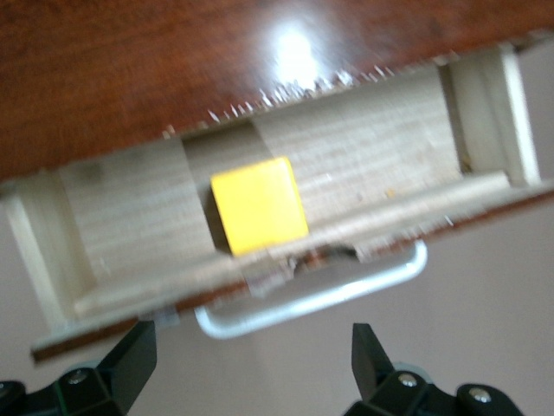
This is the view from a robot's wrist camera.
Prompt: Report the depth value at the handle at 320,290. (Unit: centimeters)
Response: The camera is 24.0cm from the handle at 320,290.

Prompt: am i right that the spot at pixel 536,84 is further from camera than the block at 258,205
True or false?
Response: True.

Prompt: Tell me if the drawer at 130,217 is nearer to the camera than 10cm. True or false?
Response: False.

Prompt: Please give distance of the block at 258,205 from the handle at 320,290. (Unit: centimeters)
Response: I'd say 8.1cm.

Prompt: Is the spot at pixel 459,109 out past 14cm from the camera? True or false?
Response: True.

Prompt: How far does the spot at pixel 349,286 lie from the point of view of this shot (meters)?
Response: That's 0.238m.

